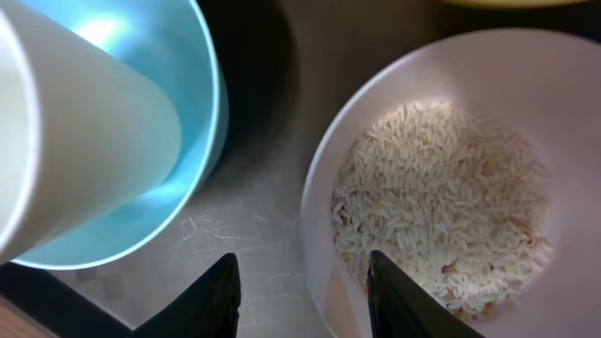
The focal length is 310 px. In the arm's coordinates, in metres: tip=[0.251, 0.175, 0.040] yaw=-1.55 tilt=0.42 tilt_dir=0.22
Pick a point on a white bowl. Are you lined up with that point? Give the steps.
White bowl: pixel (563, 113)
Where the gripper would land: (307, 238)
Gap right in the picture ≈ 0.100 m
Gap up in the picture ≈ 0.056 m
Picture right, in the arm's axes = (cos(yaw), sin(yaw)) = (cos(-1.55), sin(-1.55)) = (0.021, -1.000)
Picture up, in the arm's axes = (-sin(yaw), cos(yaw)) = (1.000, 0.021)
Move = gap right * picture right + gap up * picture up = 0.100 * (0.021, -1.000) + 0.056 * (1.000, 0.021) = (0.058, -0.099) m
New position = tip + move = (0.251, 0.175) + (0.058, -0.099) = (0.309, 0.076) m
Length of the move = sqrt(0.058^2 + (-0.099)^2) = 0.115 m
Lined up (within 0.02 m)? 0.115 >= 0.02, so no
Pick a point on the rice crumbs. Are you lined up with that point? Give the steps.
Rice crumbs: pixel (441, 207)
Where the gripper would land: (307, 238)
Gap right in the picture ≈ 0.058 m
Gap up in the picture ≈ 0.017 m
Picture right, in the arm's axes = (cos(yaw), sin(yaw)) = (cos(-1.55), sin(-1.55)) = (0.021, -1.000)
Picture up, in the arm's axes = (-sin(yaw), cos(yaw)) = (1.000, 0.021)
Move = gap right * picture right + gap up * picture up = 0.058 * (0.021, -1.000) + 0.017 * (1.000, 0.021) = (0.018, -0.058) m
New position = tip + move = (0.251, 0.175) + (0.018, -0.058) = (0.269, 0.117) m
Length of the move = sqrt(0.018^2 + (-0.058)^2) = 0.061 m
Lined up (within 0.02 m)? 0.061 >= 0.02, so no
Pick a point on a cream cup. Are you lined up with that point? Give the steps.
Cream cup: pixel (85, 123)
Where the gripper would land: (307, 238)
Gap right in the picture ≈ -0.051 m
Gap up in the picture ≈ 0.045 m
Picture right, in the arm's axes = (cos(yaw), sin(yaw)) = (cos(-1.55), sin(-1.55)) = (0.021, -1.000)
Picture up, in the arm's axes = (-sin(yaw), cos(yaw)) = (1.000, 0.021)
Move = gap right * picture right + gap up * picture up = -0.051 * (0.021, -1.000) + 0.045 * (1.000, 0.021) = (0.044, 0.052) m
New position = tip + move = (0.251, 0.175) + (0.044, 0.052) = (0.295, 0.227) m
Length of the move = sqrt(0.044^2 + 0.052^2) = 0.068 m
Lined up (within 0.02 m)? 0.068 >= 0.02, so no
